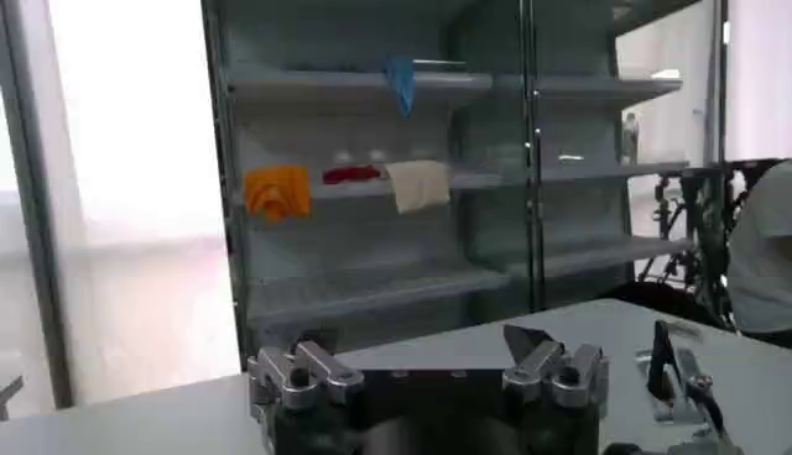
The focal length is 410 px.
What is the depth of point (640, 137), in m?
1.981
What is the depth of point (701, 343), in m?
0.665
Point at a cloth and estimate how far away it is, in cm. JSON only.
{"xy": [418, 177], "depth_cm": 132.7}
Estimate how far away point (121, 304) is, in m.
1.595
